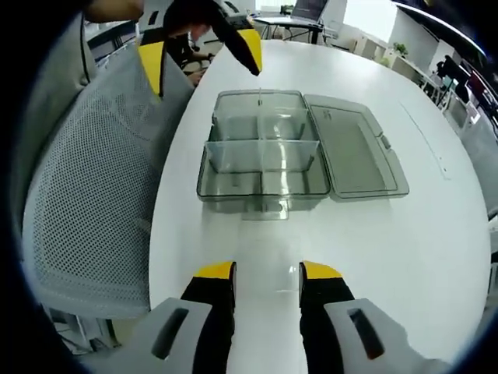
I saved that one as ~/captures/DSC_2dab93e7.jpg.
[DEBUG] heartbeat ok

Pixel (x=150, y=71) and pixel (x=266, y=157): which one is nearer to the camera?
pixel (x=150, y=71)
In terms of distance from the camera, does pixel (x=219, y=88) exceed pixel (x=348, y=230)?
Yes
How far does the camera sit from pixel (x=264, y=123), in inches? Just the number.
7.7
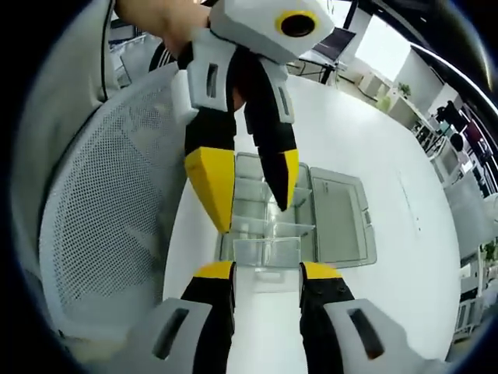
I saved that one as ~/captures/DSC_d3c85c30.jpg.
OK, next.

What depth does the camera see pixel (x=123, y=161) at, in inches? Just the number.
7.0
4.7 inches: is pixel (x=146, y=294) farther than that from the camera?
Yes
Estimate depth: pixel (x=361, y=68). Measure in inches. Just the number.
115.7
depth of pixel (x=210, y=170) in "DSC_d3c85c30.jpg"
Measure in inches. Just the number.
2.8
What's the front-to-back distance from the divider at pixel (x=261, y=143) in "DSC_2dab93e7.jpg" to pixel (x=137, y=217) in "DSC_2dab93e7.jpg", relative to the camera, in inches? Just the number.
1.3
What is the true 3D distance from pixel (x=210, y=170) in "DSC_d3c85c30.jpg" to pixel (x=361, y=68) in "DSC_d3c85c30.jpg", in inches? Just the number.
204.8
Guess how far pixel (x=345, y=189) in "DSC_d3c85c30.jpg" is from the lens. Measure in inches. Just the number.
10.9
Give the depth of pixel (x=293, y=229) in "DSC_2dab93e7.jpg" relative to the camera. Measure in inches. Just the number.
6.5
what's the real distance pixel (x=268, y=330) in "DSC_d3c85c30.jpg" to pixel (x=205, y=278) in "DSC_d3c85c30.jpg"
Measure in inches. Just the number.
6.7
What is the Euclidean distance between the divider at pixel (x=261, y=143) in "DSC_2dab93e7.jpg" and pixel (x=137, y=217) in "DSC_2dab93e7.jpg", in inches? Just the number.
7.8
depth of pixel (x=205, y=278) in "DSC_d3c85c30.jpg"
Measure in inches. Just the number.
3.1
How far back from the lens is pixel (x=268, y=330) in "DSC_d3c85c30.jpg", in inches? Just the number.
6.4
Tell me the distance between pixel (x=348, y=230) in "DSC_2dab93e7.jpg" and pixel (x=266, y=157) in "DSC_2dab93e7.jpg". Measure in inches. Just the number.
4.8
